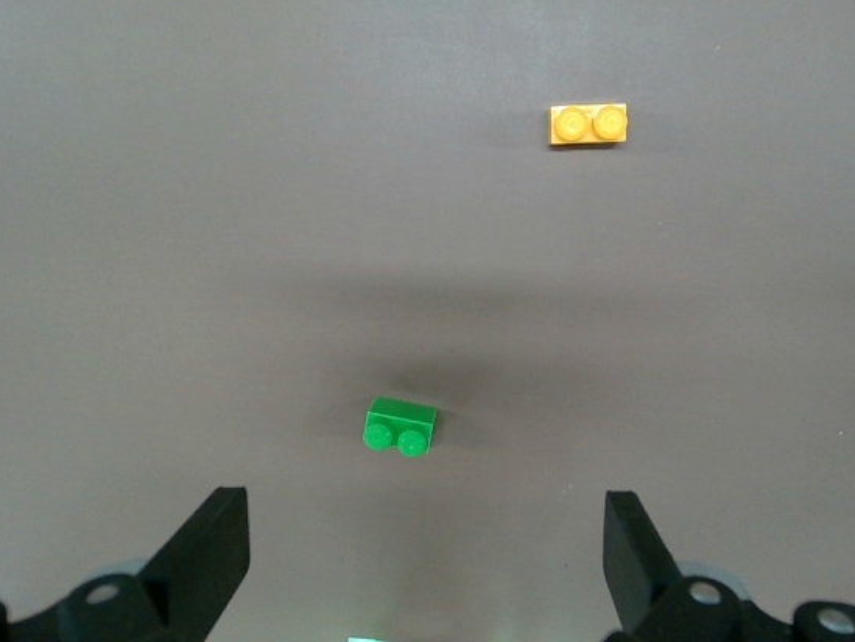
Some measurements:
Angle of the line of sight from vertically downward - 17°
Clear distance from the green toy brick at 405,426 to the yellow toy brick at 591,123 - 27.1 cm
